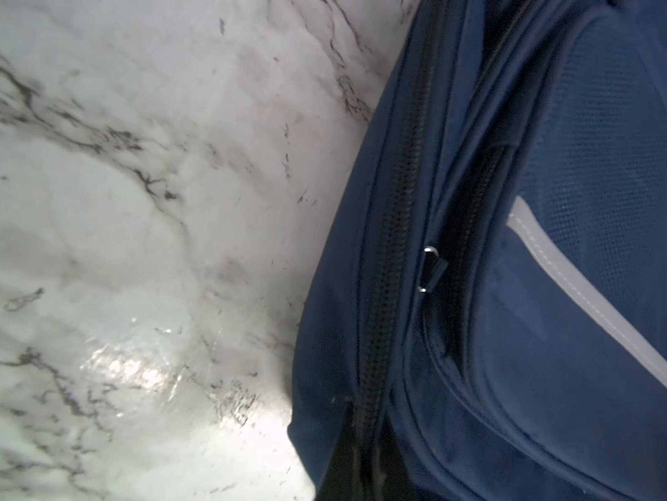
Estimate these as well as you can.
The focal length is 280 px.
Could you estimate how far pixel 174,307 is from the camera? 10.8 cm
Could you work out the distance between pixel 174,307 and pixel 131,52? 8.2 cm
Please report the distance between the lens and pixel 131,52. 9.9 cm
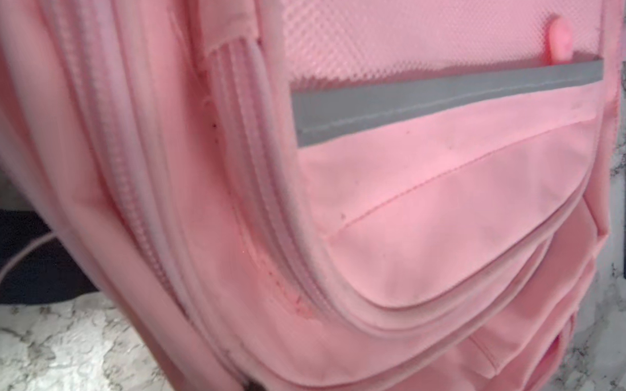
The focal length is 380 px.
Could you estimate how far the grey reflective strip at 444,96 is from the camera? 12.2 cm
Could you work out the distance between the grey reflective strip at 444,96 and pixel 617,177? 37.7 cm
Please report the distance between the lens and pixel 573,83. 20.6 cm
